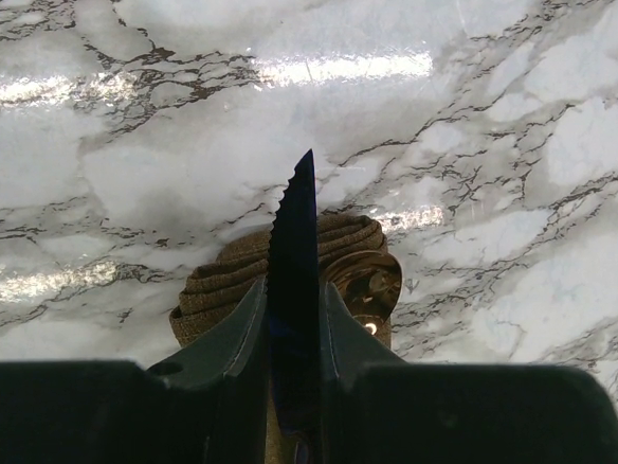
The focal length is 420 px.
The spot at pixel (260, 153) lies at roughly 17.0 cm from the camera.
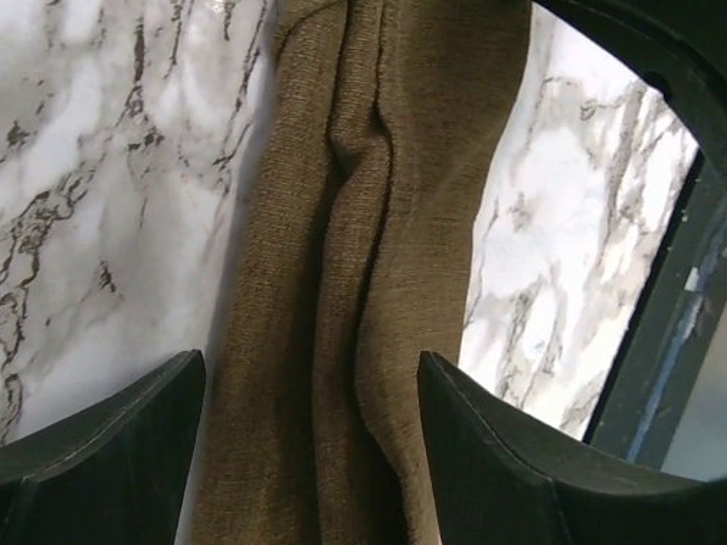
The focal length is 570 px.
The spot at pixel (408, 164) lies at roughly 15.8 cm from the camera.
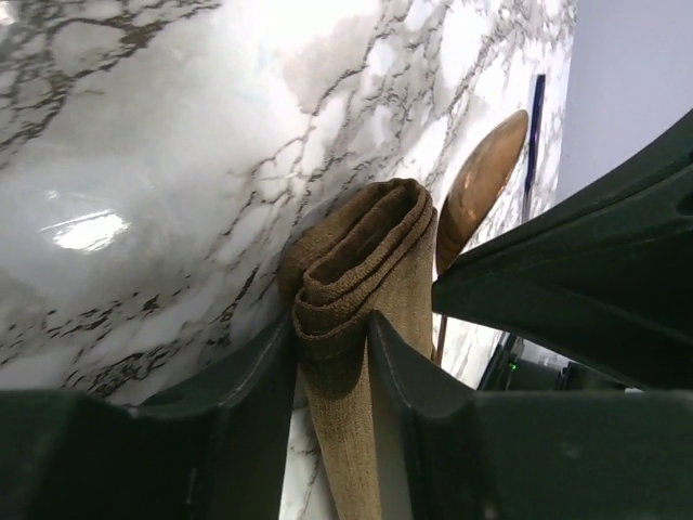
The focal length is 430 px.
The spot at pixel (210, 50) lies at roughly 10.6 cm from the camera.
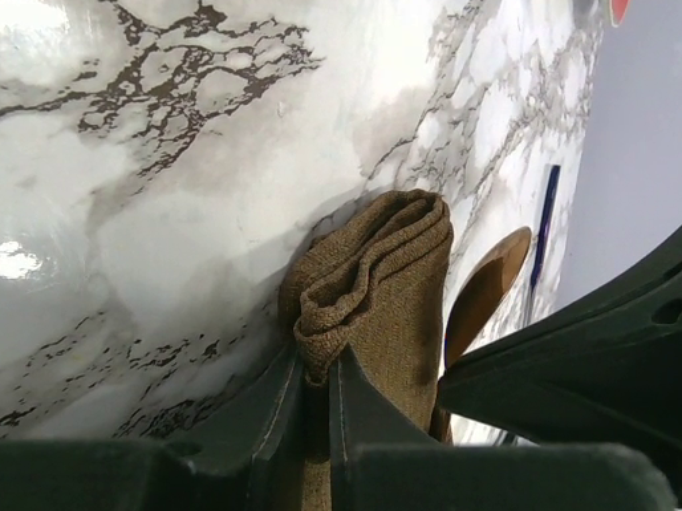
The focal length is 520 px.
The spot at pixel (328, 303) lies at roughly 13.1 cm from the camera.
